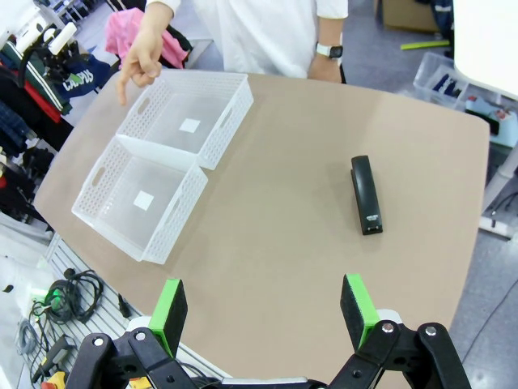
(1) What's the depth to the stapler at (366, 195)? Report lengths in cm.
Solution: 42.0 centimetres
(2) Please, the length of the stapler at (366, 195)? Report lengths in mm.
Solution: 122 millimetres
